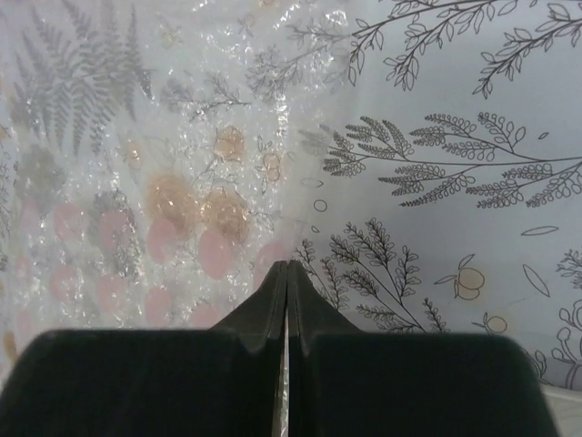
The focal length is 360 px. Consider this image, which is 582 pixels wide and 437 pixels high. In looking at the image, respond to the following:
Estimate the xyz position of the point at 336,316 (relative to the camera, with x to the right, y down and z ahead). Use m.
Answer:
(0.011, 0.023, 0.088)

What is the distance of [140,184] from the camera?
21.8cm

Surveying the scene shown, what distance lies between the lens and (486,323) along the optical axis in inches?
5.56

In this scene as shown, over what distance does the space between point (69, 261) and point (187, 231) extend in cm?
13.1

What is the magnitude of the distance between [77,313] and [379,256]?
0.252 m

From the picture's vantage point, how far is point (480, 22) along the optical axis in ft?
0.401

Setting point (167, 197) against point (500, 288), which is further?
point (167, 197)

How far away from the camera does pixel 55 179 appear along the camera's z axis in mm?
259

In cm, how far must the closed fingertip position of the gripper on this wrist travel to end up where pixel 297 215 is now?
3.2

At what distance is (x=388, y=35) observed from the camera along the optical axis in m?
0.136

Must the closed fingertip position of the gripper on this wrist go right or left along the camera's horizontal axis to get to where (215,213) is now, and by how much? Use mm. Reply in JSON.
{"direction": "left", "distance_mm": 40}

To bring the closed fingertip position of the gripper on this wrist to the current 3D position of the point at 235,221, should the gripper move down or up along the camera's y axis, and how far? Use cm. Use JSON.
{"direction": "up", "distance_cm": 2.0}

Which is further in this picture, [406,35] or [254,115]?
[254,115]

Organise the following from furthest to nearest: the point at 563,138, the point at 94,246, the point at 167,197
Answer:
the point at 94,246
the point at 167,197
the point at 563,138

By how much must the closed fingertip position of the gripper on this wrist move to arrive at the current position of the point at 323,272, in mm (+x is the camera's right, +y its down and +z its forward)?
(17, 5, 22)

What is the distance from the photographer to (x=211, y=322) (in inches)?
8.44

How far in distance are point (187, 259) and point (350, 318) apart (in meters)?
0.102

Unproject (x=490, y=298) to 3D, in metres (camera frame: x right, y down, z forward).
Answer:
(0.078, 0.030, 0.139)

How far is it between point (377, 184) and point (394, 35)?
0.189ft

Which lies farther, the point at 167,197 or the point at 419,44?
the point at 167,197

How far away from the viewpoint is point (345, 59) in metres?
0.146

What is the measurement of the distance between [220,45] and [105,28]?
0.084 m

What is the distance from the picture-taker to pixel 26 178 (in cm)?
27.7

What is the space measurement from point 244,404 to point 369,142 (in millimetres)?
124

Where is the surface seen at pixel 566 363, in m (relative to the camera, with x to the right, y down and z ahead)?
(0.100, 0.051, 0.129)

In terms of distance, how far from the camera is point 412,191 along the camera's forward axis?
0.474 feet

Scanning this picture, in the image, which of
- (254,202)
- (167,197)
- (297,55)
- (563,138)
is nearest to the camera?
(563,138)
